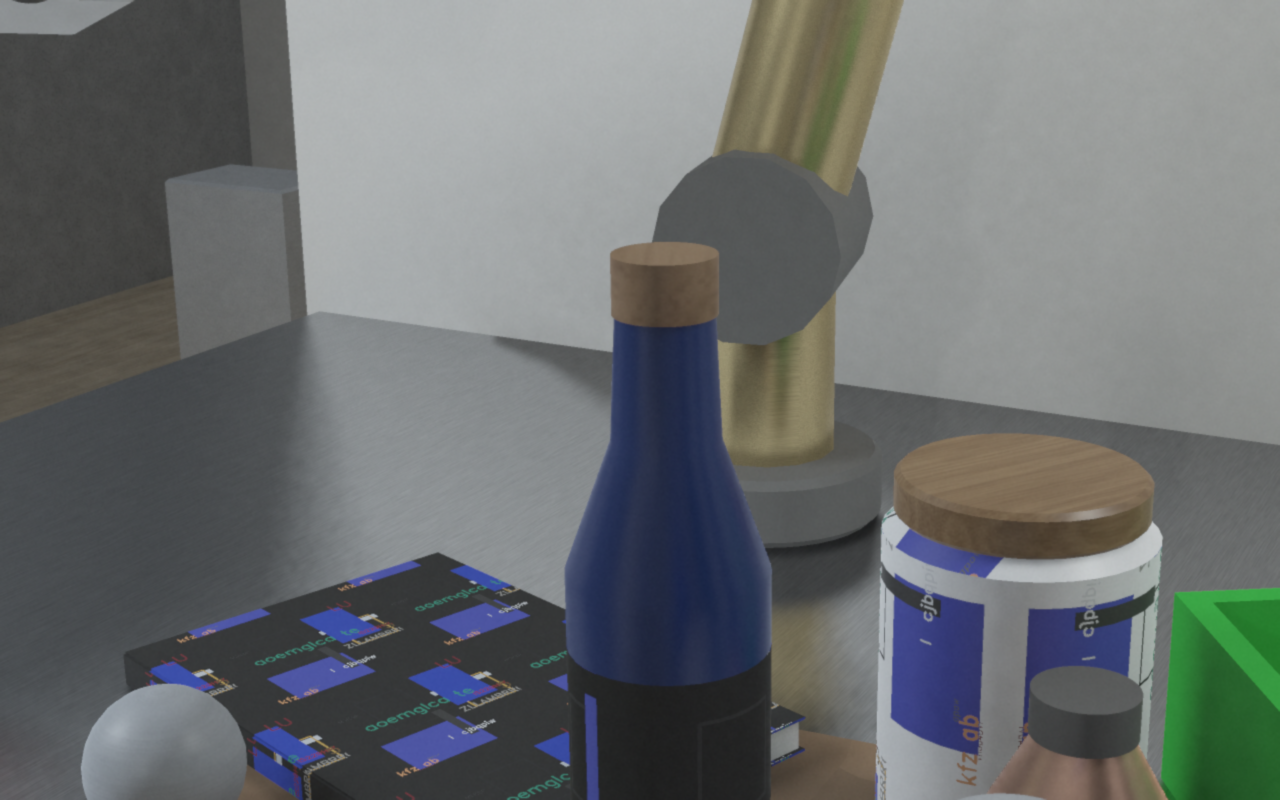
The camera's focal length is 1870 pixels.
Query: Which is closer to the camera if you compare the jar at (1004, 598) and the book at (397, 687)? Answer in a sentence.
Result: The nearer one is the jar.
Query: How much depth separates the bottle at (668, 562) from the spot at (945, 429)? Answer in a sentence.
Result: Depth difference is 23 inches.
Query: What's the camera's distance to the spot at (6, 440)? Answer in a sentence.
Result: I'd estimate 44 inches.
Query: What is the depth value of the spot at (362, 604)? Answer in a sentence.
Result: It's 33 inches away.
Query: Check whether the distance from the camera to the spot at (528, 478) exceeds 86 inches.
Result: no
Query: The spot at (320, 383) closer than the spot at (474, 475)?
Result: no
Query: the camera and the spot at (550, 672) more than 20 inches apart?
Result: yes
